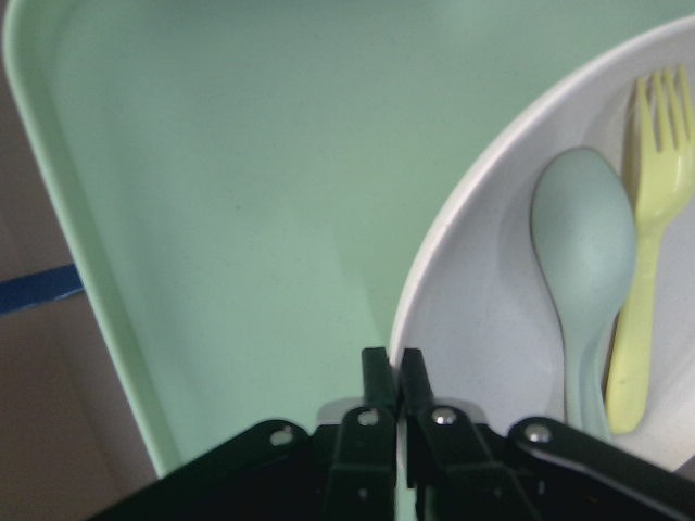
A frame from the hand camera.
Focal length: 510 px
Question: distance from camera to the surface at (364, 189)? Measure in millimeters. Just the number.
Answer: 183

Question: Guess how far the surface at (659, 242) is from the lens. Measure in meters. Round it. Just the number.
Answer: 0.18

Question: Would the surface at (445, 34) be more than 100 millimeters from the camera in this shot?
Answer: Yes.

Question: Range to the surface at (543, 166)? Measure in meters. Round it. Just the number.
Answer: 0.17

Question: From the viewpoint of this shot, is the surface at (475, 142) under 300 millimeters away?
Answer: Yes.

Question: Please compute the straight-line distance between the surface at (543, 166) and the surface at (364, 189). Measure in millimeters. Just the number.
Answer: 61

